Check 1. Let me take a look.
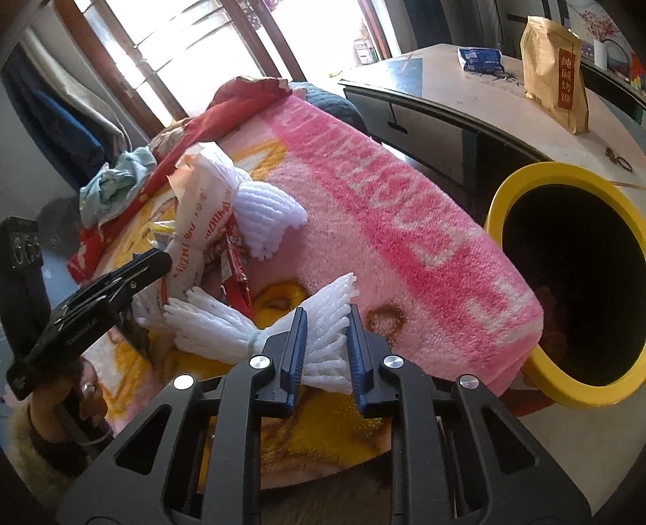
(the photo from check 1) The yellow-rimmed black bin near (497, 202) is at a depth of 20.0 cm.
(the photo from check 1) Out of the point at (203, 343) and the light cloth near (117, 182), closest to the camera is the point at (203, 343).
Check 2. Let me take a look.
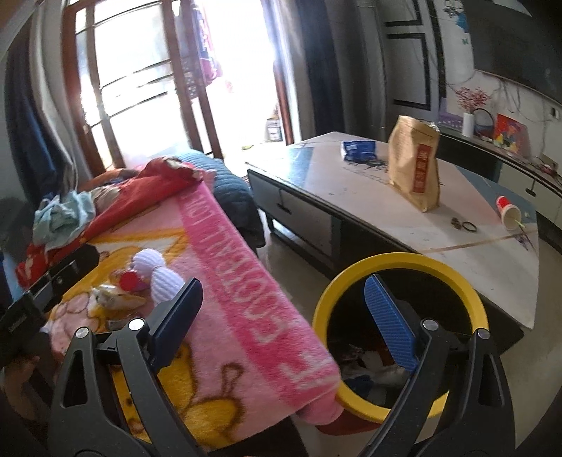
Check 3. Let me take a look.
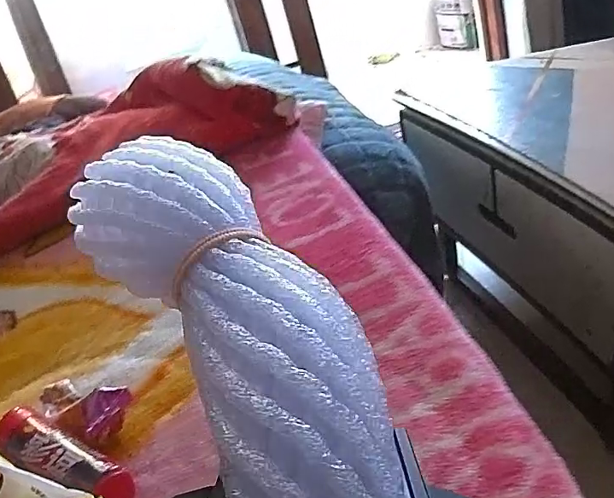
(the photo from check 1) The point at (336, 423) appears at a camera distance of 11.5 cm.
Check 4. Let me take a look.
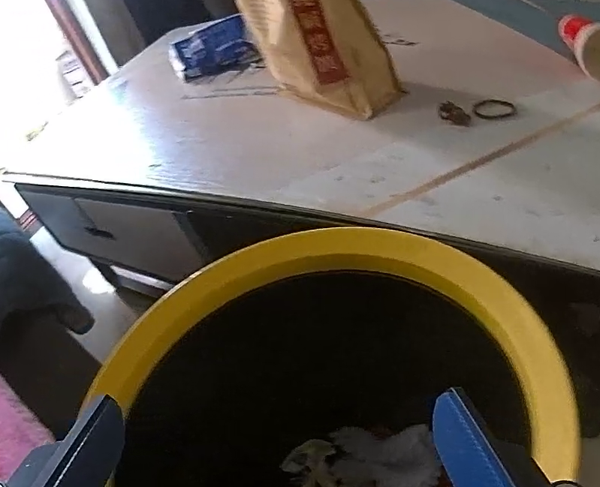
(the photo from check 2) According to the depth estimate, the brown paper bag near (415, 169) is 50.5 cm from the camera.
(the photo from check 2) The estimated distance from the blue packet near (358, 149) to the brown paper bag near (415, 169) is 41.3 cm.
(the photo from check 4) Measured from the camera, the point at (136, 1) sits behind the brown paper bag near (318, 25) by 108.6 cm.
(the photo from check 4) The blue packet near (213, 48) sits 84.2 cm from the camera.
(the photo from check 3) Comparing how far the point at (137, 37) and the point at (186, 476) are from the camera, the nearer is the point at (186, 476).
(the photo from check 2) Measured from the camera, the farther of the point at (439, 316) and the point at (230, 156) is the point at (230, 156).
